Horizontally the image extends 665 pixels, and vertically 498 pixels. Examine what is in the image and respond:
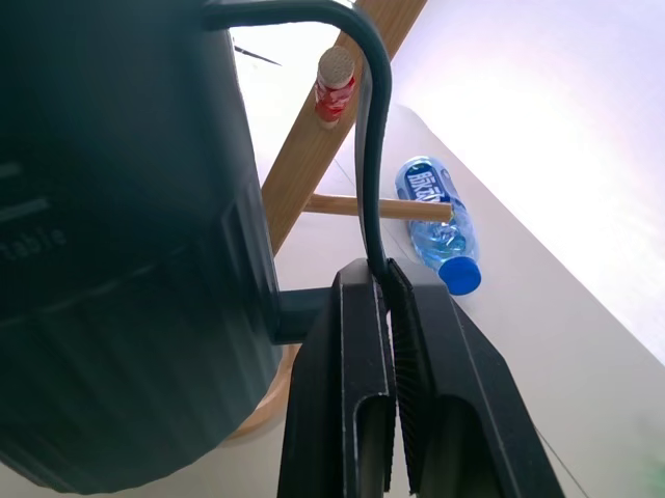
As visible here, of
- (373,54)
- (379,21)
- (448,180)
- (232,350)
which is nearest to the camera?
(373,54)

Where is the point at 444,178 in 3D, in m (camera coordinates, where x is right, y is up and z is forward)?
(0.134, 0.080, 0.469)

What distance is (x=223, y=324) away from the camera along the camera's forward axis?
8.4cm

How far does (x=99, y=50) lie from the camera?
0.057 m

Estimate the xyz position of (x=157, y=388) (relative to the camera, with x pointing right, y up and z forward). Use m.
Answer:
(-0.033, -0.028, 0.080)

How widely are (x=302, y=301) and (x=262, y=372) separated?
0.070 ft

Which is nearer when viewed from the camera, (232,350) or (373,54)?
(373,54)

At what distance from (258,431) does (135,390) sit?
167mm

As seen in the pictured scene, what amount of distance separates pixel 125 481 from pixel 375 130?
98 mm

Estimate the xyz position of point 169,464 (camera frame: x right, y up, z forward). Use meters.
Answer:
(-0.039, -0.053, 0.100)

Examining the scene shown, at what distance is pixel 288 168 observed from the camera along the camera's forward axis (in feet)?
0.553

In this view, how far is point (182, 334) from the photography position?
77 millimetres

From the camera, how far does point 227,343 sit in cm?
8.7

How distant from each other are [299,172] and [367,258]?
86 millimetres

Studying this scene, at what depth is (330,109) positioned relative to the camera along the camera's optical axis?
0.497 ft

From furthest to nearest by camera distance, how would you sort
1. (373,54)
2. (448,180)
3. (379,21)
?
(448,180) > (379,21) > (373,54)

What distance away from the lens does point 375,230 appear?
0.086m

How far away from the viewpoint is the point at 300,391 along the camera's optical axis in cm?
6.2

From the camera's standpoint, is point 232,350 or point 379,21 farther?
point 379,21

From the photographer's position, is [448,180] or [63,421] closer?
[63,421]

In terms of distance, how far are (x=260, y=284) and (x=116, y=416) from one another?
0.127ft

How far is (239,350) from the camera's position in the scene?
3.63 inches

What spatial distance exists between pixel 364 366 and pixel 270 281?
44mm
